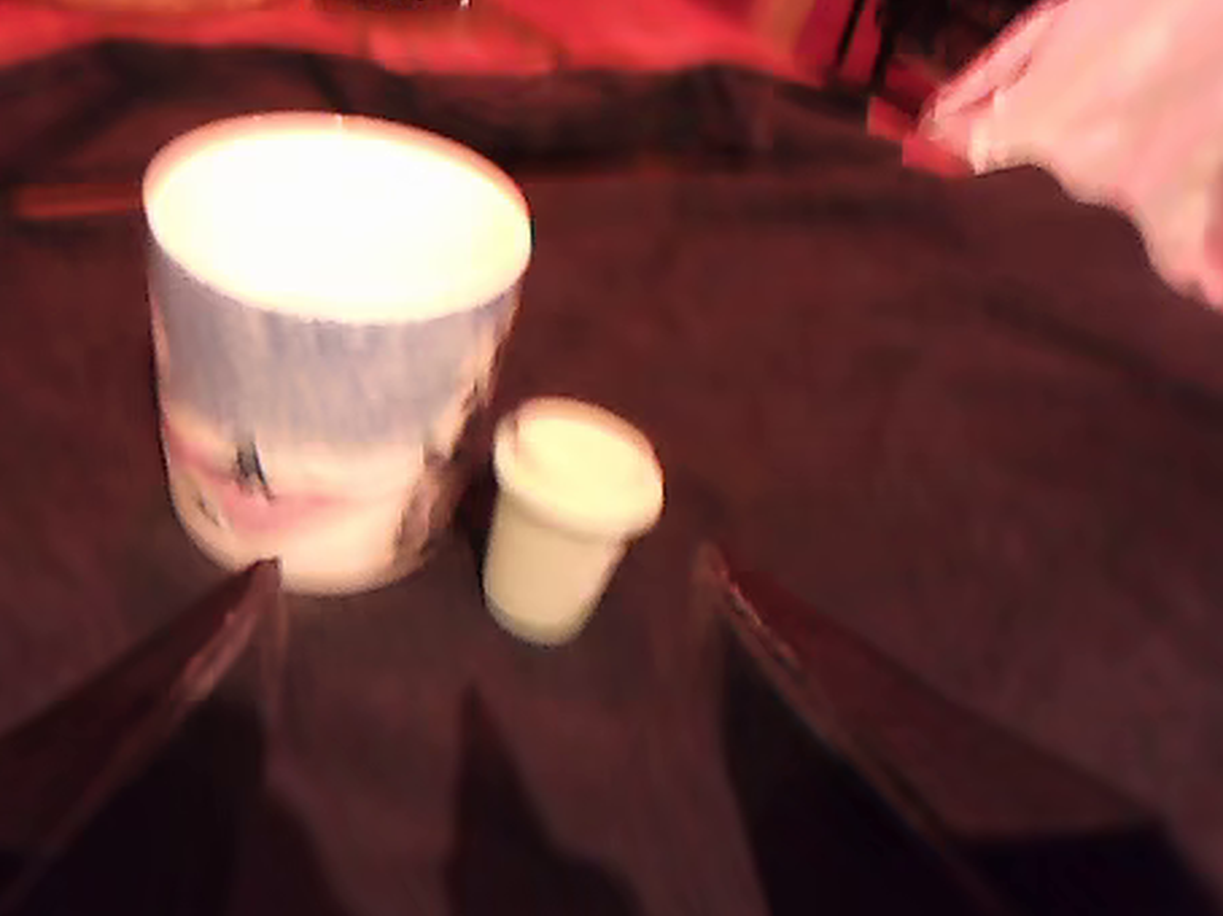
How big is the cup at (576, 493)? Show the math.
True size ≈ 5.1 cm
Edge pixels: (565, 639), (583, 405)
Size in pixels = sqrt((583 - 565)^2 + (639 - 405)^2) = 235 px
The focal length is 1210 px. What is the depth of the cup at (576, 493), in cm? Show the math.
Distance from the camera = focal length * true size / size in pixels = 1210 * 5.1 / 235 = 26.3 cm
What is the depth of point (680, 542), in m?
0.295
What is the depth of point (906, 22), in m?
2.216
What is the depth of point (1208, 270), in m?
0.605
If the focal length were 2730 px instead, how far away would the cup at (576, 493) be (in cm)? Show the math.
Distance from the camera = focal length * true size / size in pixels = 2730 * 5.1 / 235 = 59.2 cm
